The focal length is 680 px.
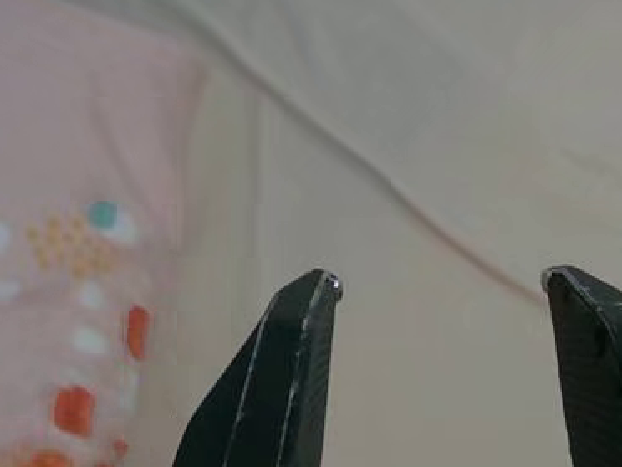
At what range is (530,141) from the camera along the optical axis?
2.026 feet

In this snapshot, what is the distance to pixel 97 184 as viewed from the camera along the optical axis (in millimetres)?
501

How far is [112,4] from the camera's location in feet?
2.657

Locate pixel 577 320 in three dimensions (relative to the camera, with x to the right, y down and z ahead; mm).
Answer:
(39, 13, 96)

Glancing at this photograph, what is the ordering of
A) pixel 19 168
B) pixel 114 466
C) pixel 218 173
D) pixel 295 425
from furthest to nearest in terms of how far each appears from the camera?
pixel 218 173 > pixel 19 168 > pixel 114 466 > pixel 295 425

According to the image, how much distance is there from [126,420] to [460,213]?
0.301m

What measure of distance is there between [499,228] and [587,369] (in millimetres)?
481

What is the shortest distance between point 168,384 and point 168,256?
3.48 inches

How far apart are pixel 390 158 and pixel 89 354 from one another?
30.9 centimetres

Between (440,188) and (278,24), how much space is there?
30.3 cm

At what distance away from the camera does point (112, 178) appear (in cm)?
51.2

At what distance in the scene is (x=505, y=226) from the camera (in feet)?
1.824

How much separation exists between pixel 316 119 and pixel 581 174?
0.252 m

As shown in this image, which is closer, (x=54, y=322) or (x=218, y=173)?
(x=54, y=322)

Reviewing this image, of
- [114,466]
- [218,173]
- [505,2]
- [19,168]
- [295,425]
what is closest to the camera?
[295,425]

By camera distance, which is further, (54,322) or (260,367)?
(54,322)

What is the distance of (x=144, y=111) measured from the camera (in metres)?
0.570

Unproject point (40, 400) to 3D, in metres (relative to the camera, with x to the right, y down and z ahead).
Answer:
(-0.143, 0.088, 0.394)

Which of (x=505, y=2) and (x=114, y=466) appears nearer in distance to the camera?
(x=114, y=466)

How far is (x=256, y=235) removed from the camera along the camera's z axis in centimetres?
56.9

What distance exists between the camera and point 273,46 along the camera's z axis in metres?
0.739

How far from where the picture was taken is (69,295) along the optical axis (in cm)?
43.9

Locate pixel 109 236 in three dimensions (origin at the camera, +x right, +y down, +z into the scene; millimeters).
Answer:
(-134, 1, 482)
